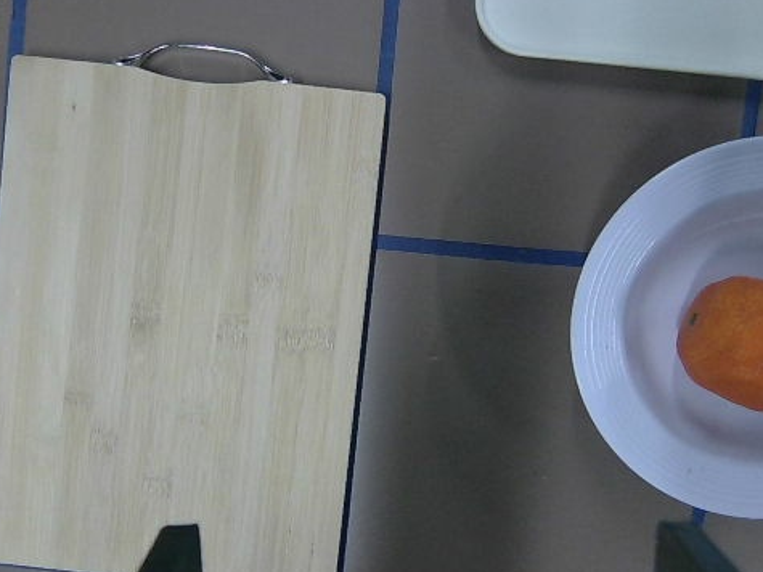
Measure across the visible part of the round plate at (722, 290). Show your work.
True span ≈ 23.9 cm
Endpoints: (722, 145), (722, 513)
Span in pixels = 513 − 145 = 368 px
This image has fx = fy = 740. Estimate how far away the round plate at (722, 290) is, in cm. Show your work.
Depth = focal length × true span ÷ span in pixels = 740 × 23.9 ÷ 368 = 48.1 cm
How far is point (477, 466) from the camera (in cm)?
50.4
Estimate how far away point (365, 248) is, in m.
0.486
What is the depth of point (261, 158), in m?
0.483
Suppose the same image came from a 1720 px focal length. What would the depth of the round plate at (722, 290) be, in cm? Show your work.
Depth = focal length × true span ÷ span in pixels = 1720 × 23.9 ÷ 368 = 111.7 cm
